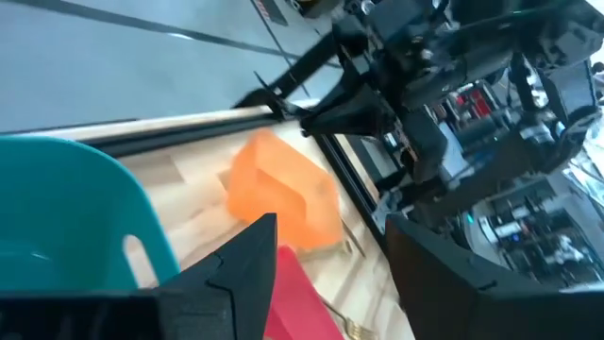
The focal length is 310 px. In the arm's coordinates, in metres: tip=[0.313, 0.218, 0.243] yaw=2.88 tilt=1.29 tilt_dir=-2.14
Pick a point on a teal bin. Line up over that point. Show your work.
Teal bin: at (74, 202)
Where the gripper would land: below the image
Error right in the image ≈ -0.066 m
Error up in the image ≈ 0.069 m
Image right, in the arm's axes = (cos(yaw), sin(yaw)) = (cos(2.88), sin(2.88)) = (-0.966, 0.259)
Image up, in the arm's axes = (-sin(yaw), cos(yaw)) = (-0.259, -0.966)
Move = error right * image right + error up * image up = -0.066 * (-0.966, 0.259) + 0.069 * (-0.259, -0.966) = (0.046, -0.084) m
New position = tip + move = (0.313, 0.218) + (0.046, -0.084) = (0.359, 0.134) m
Distance to move = sqrt(0.046^2 + (-0.084)^2) = 0.096 m
Already lined up (within 0.02 m)? 0.096 >= 0.02, so no
